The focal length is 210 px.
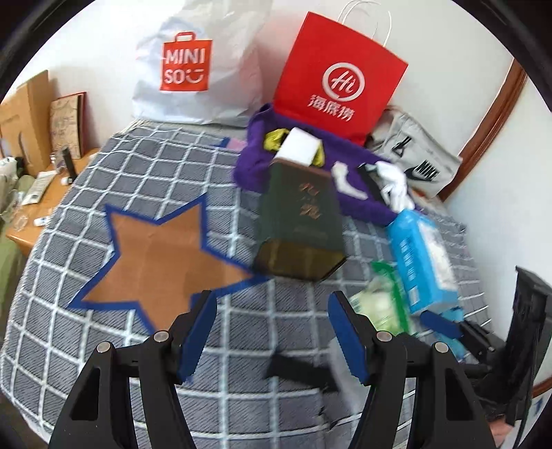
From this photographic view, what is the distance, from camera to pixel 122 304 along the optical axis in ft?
0.482

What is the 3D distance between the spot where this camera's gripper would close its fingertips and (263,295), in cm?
7.1

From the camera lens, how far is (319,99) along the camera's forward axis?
1.134 feet

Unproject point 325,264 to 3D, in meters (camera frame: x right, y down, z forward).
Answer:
(0.049, 0.023, 0.194)

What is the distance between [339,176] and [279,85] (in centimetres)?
21.7

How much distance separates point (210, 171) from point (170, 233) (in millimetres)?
113

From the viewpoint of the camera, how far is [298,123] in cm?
38.2

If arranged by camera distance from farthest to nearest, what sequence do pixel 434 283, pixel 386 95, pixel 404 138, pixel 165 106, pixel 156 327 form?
pixel 404 138 > pixel 386 95 > pixel 165 106 > pixel 434 283 > pixel 156 327

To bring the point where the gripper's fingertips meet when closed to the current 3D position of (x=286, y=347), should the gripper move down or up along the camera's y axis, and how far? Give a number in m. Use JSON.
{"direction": "down", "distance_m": 0.062}

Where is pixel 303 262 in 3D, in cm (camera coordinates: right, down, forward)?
(2.8, 2.0, 19.2)

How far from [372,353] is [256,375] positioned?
0.399 ft

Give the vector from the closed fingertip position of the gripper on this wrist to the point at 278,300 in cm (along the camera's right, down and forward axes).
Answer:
(0.6, 2.3, 6.9)

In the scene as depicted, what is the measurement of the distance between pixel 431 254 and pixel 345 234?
0.437ft

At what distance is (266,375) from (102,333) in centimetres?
14.8

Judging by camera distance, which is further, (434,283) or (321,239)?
(434,283)

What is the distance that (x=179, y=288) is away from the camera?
17.5 cm

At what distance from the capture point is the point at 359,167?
0.399 meters

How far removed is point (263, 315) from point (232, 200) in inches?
5.43

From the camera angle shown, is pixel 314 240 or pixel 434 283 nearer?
pixel 314 240

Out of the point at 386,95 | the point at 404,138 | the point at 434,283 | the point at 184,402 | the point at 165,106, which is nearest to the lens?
the point at 184,402

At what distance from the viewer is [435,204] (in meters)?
0.506

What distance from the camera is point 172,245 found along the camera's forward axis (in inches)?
7.68

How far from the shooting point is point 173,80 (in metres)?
0.234

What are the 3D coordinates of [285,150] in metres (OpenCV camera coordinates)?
(0.019, -0.129, 0.285)

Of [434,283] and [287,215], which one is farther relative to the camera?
[434,283]

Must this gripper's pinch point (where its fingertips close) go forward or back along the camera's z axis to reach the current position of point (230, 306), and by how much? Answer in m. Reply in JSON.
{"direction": "forward", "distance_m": 0.051}

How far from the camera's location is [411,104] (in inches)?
16.41
